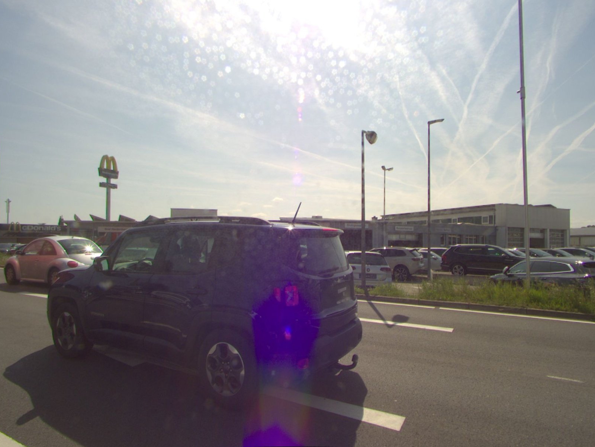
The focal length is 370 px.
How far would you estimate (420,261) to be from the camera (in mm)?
19914

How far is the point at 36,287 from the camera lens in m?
10.5

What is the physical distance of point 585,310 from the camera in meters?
6.86

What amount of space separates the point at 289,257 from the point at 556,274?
9131mm

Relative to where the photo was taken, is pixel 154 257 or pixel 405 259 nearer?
pixel 154 257

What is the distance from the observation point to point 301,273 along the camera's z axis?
123 inches

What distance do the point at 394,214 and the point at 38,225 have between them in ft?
190

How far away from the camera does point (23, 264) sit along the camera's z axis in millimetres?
11103

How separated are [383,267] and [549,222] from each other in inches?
2031

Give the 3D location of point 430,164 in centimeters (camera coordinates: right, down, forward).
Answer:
(709, -303, 1970)

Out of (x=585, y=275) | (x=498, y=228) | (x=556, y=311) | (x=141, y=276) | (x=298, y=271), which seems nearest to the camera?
(x=298, y=271)

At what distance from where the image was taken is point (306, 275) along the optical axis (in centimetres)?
318

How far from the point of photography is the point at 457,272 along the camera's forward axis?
19.1 m

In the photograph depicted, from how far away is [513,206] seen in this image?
48.2m

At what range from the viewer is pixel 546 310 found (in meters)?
7.04

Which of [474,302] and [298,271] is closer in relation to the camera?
[298,271]

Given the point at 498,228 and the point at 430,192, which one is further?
the point at 498,228

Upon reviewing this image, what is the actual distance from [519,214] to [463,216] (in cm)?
691

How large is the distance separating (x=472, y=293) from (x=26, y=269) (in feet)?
40.9

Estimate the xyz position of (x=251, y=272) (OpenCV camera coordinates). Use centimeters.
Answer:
(-40, 40, 312)

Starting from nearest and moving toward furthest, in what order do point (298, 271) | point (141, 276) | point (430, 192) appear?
point (298, 271), point (141, 276), point (430, 192)

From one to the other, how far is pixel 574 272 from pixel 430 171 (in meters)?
11.3

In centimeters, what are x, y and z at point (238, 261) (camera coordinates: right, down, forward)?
(-51, 32, 318)
